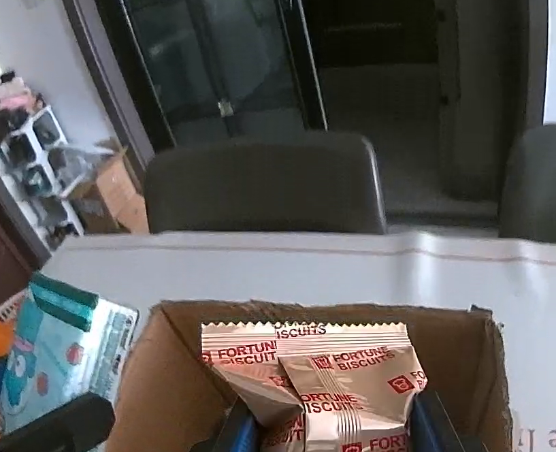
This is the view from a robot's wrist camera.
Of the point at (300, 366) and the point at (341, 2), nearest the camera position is the point at (300, 366).
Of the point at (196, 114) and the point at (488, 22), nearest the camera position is the point at (488, 22).
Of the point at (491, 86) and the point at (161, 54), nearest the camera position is the point at (491, 86).
